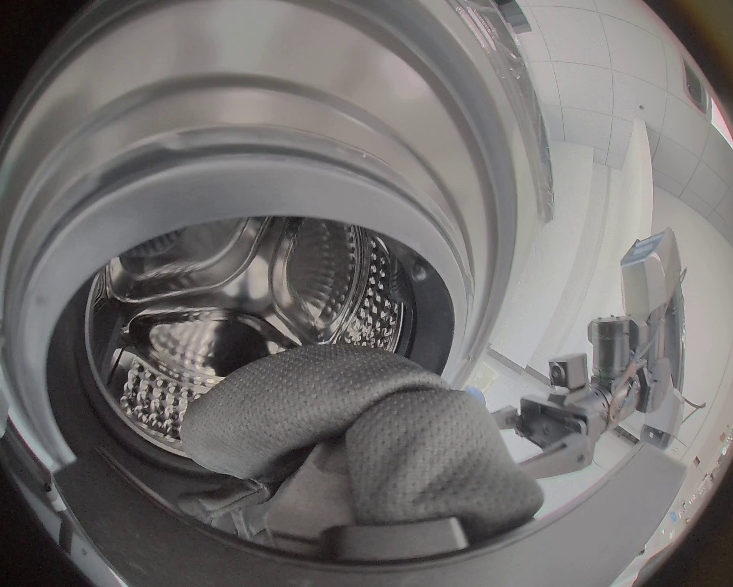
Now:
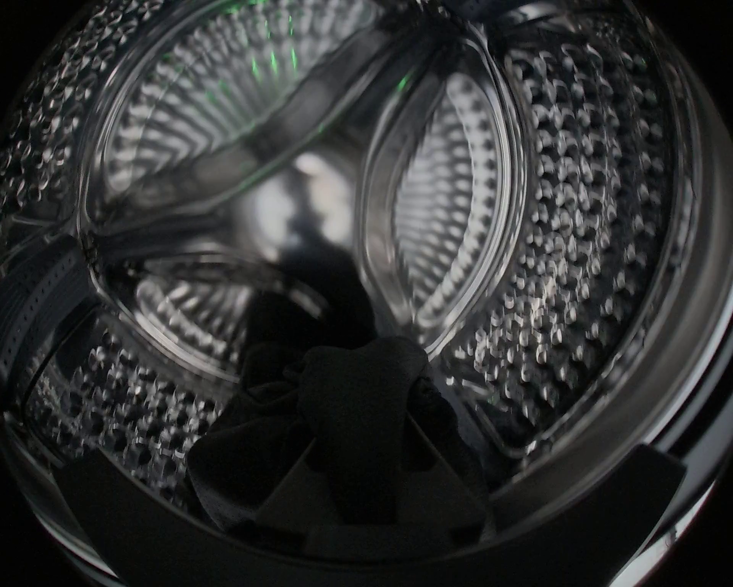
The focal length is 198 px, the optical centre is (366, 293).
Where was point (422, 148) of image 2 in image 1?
[295, 248]
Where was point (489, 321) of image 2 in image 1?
[356, 319]
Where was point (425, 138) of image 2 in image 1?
[295, 244]
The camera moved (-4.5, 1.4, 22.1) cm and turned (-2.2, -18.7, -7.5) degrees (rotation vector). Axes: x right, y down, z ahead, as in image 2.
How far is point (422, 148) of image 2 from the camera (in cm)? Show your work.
Same point in image 1: (295, 248)
Lens distortion: too large to triangulate
Depth by eye ≈ 13.3 cm
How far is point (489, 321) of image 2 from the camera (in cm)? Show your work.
Same point in image 1: (356, 319)
Lens distortion: too large to triangulate
Depth by eye ≈ 24.2 cm
